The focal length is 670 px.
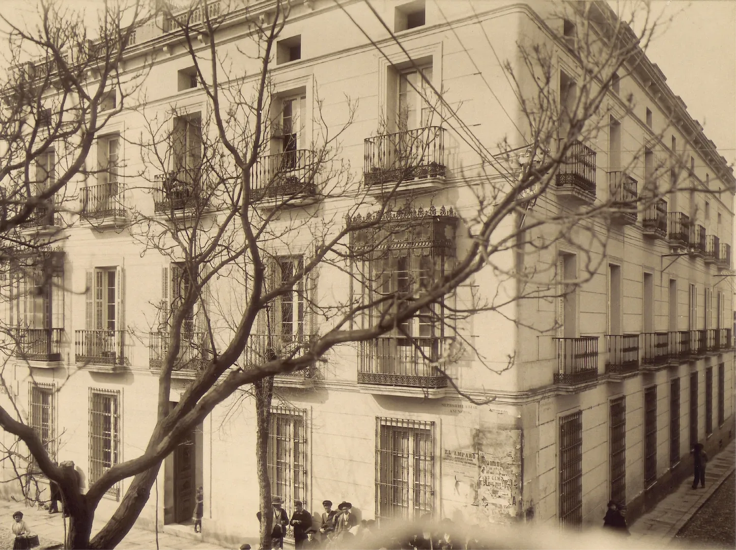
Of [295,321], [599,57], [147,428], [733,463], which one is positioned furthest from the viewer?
[733,463]

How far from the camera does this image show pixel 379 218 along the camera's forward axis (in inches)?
311

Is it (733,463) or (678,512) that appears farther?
(733,463)

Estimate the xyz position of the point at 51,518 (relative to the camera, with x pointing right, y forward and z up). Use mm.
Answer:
(-8286, 17578, -6369)

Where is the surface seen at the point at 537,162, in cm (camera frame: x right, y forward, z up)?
(219, 870, 145)

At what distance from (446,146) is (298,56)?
455 centimetres

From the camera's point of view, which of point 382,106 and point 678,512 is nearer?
point 382,106

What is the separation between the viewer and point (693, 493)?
19938 millimetres

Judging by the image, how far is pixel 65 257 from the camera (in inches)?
736

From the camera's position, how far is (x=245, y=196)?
7.01 meters

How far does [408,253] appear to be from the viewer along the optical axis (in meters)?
12.4

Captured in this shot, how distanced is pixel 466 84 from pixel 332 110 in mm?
3011

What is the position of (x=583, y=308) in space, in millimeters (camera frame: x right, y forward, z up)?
(4574, 14297, -709)

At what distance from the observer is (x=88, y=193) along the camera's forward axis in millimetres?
18031

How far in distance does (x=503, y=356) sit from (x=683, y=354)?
1179 cm

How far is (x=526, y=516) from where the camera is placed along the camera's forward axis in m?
11.6

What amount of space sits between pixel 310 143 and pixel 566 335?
667 centimetres

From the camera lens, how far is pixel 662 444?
65.7ft

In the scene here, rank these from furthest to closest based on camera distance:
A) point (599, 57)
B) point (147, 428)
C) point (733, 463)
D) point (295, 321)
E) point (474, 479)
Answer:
point (733, 463), point (147, 428), point (295, 321), point (474, 479), point (599, 57)

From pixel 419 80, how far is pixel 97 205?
9501mm

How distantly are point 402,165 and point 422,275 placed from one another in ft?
6.97

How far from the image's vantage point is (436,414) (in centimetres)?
1230

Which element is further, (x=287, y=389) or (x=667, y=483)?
(x=667, y=483)
